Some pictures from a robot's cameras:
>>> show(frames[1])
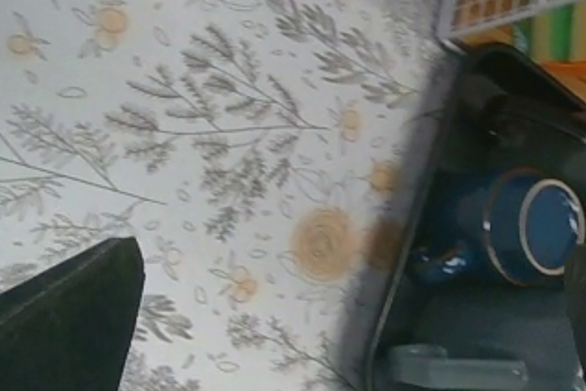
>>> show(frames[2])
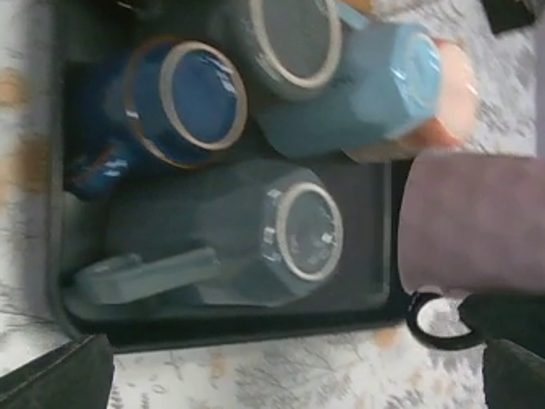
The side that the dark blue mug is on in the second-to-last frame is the right.
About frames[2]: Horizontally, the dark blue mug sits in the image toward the left.
